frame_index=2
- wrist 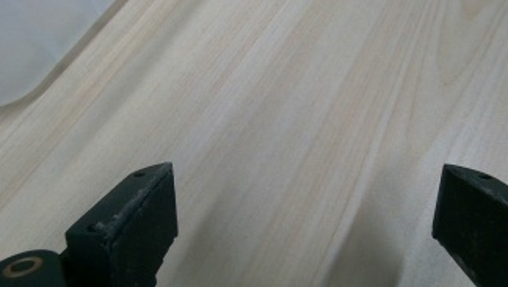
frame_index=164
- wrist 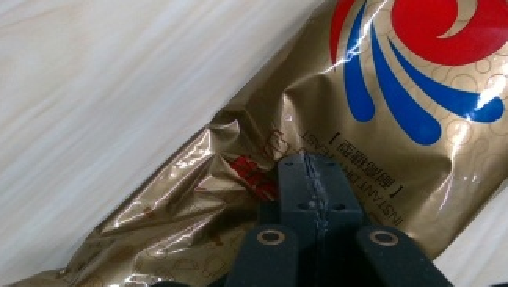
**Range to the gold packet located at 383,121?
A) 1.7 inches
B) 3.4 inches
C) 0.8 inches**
B

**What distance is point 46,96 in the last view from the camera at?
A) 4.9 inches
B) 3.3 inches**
A

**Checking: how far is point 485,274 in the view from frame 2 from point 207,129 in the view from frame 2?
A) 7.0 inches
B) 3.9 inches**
B

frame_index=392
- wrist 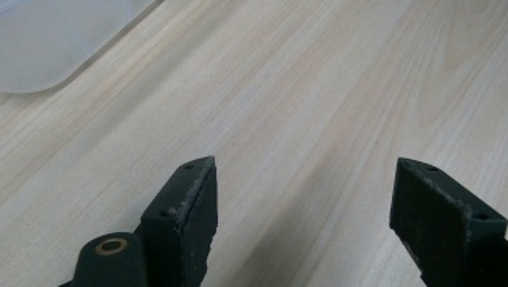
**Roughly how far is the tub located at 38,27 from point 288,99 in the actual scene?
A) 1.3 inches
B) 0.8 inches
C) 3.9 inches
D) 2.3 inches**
C

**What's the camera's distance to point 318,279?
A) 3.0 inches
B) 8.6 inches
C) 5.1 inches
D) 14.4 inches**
C

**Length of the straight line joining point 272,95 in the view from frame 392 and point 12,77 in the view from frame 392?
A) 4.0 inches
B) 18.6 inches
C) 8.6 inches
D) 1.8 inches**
A

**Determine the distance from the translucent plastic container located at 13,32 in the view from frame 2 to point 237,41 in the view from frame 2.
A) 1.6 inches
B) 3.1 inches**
B

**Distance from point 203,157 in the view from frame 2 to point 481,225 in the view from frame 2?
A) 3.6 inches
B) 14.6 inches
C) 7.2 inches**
A

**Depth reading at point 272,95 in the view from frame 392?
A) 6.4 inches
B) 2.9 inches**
A

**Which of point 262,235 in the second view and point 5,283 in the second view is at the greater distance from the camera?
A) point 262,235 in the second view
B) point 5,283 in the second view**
B

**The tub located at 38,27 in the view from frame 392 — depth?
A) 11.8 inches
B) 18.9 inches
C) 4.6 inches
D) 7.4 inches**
C

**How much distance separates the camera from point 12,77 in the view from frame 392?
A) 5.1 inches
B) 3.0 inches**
A

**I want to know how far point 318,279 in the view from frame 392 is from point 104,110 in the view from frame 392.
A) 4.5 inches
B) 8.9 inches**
A

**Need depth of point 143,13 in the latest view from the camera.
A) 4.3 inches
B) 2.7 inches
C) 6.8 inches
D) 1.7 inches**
C

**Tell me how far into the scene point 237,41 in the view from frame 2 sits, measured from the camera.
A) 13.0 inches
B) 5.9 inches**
B

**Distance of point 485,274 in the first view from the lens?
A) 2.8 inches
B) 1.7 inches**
A

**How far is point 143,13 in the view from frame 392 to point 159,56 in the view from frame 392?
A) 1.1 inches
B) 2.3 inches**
A

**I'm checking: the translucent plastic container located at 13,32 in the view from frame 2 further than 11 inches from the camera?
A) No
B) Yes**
A

